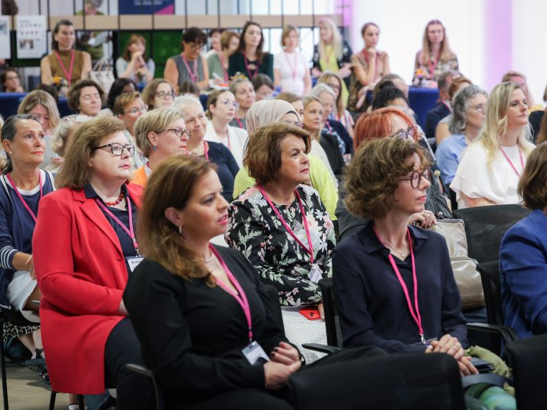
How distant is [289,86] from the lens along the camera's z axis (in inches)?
368

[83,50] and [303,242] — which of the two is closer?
[303,242]

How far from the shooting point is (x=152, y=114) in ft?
14.2

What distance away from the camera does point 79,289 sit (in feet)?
10.2

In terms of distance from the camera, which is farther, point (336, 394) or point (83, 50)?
point (83, 50)

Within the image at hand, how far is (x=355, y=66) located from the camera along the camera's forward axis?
946 cm

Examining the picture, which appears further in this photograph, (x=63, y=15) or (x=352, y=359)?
(x=63, y=15)

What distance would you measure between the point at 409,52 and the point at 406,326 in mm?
10082

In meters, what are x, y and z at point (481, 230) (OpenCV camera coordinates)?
(0.90, 0.11, 3.68)

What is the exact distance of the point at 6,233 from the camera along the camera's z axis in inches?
155

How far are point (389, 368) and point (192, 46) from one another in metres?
7.10

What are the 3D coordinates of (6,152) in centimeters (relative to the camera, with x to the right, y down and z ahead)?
(-134, -26, 431)

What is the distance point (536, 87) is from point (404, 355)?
28.3 feet

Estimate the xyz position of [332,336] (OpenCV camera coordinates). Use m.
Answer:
(0.20, 0.45, 2.95)

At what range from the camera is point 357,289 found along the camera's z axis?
2.66 metres

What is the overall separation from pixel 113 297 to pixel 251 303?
2.57 feet

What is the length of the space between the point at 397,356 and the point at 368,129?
6.24 feet

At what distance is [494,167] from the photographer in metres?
4.91

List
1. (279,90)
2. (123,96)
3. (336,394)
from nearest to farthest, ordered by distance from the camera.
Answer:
(336,394) < (123,96) < (279,90)

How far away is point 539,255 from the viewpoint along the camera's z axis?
2907 mm

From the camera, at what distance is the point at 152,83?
653 centimetres

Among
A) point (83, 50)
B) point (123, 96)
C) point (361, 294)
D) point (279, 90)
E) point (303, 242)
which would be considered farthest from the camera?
point (83, 50)

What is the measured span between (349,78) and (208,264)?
7.75 m
